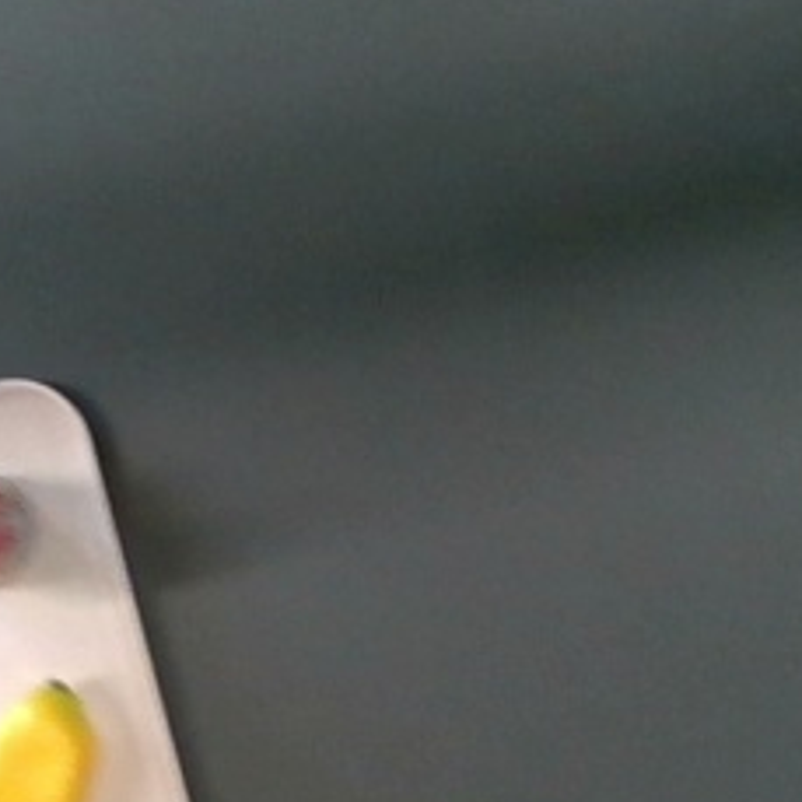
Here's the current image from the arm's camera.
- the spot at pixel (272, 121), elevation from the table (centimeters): 0.0
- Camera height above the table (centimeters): 61.3
